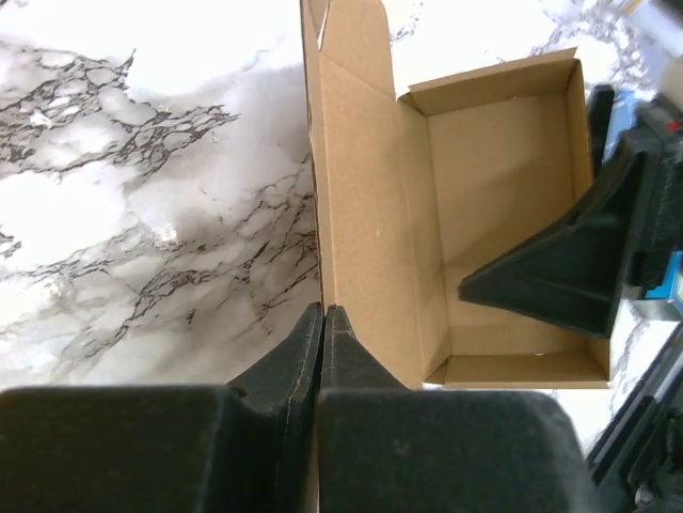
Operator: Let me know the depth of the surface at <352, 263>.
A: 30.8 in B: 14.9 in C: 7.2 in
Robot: C: 7.2 in
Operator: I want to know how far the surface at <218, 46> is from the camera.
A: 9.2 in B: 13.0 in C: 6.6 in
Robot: A: 9.2 in
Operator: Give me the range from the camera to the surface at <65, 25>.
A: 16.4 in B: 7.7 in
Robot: B: 7.7 in
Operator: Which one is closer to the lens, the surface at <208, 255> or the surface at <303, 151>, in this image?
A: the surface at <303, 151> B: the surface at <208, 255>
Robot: B: the surface at <208, 255>
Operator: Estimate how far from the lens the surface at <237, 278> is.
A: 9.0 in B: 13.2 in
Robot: A: 9.0 in
